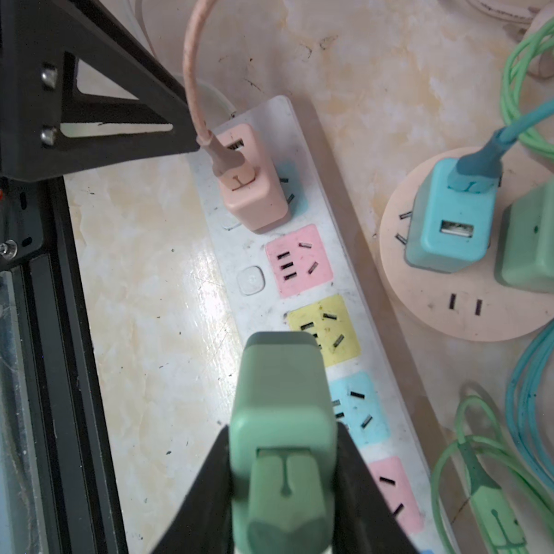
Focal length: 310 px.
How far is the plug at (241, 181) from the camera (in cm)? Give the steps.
True size ≈ 2.8 cm
Endpoints: (220, 189), (275, 169)
Apparent size = √((275 - 220)² + (189 - 169)²) = 59 px
Depth = focal length · true size / apparent size = 310 · 2.8 / 59 = 14.7 cm
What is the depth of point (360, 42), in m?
0.227
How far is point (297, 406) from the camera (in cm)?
7.1
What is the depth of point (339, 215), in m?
0.215
